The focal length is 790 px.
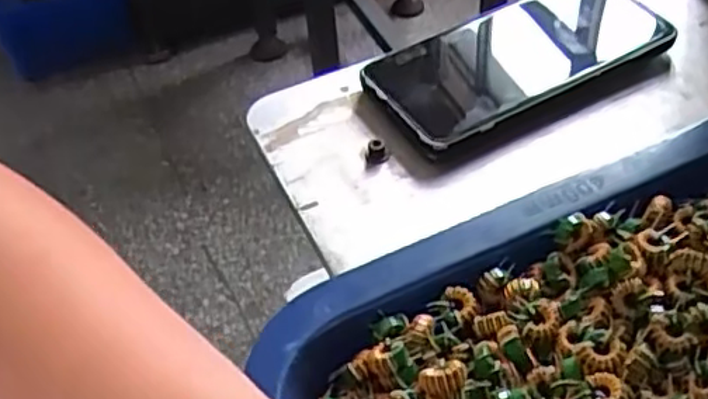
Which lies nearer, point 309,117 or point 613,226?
point 613,226

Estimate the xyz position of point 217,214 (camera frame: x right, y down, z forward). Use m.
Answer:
(-0.268, 0.029, 1.554)

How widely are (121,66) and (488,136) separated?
1.716 m

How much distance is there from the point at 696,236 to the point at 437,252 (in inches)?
3.88

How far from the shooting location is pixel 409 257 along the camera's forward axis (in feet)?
0.972

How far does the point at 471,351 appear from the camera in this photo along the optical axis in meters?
0.272

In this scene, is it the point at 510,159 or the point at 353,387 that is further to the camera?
the point at 510,159

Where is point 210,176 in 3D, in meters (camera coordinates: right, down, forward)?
(-0.287, -0.046, 1.588)

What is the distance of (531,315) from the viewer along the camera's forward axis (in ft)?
0.900

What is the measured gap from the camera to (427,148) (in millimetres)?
376

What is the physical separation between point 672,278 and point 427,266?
0.090 meters

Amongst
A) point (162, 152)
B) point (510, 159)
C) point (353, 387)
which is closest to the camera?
point (353, 387)

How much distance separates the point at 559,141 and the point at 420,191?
0.080 metres

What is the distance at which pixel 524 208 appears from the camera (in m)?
0.310

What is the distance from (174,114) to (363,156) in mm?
1413

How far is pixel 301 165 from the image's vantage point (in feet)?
1.276

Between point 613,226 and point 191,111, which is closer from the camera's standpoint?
point 613,226

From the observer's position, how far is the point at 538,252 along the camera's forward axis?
0.298m

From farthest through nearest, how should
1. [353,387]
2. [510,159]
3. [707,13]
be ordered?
[707,13]
[510,159]
[353,387]

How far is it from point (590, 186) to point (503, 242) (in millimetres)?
46

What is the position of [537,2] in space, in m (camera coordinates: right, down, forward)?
(0.106, -0.114, 0.452)

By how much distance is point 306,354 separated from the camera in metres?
0.275

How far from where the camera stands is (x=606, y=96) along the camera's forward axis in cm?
40.3
